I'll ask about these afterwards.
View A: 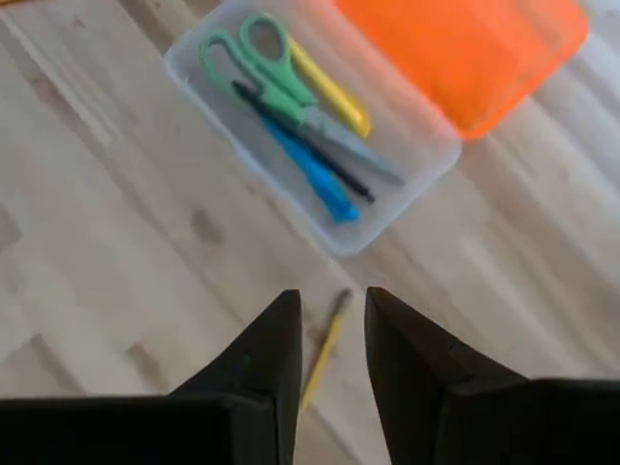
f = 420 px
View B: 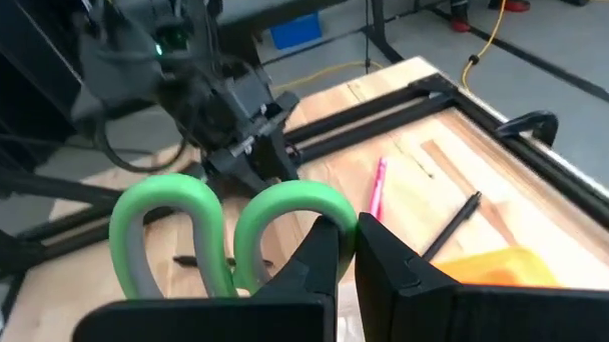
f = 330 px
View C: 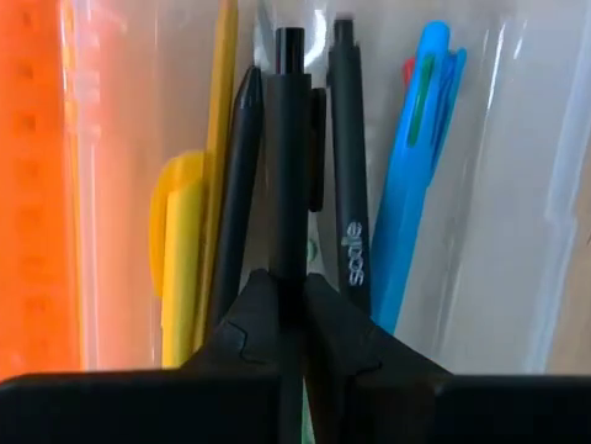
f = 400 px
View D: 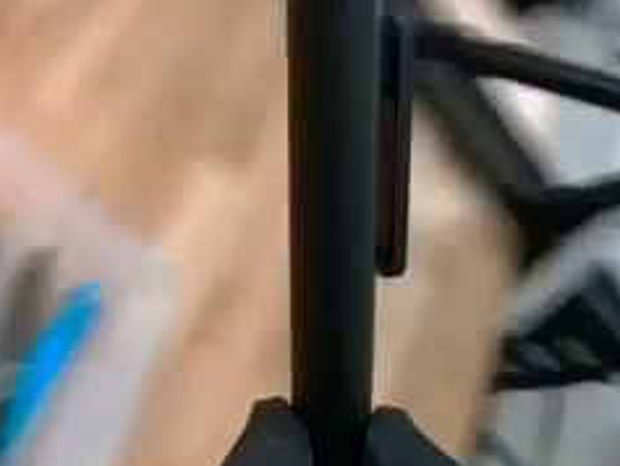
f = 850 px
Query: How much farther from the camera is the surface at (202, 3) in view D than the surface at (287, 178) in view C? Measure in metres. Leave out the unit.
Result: 0.443
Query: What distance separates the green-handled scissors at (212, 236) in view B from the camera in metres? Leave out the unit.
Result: 0.098
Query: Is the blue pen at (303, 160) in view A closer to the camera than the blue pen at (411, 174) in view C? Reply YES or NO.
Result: NO
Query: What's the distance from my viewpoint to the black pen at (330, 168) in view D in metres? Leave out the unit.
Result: 0.093
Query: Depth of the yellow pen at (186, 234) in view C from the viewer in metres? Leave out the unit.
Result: 0.128
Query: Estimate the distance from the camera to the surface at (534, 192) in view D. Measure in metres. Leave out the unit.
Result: 0.777
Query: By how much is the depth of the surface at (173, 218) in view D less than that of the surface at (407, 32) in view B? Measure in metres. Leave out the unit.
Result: 2.152
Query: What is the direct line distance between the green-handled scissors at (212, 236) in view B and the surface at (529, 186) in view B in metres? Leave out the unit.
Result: 0.425
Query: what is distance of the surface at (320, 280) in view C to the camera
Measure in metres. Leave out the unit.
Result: 0.101
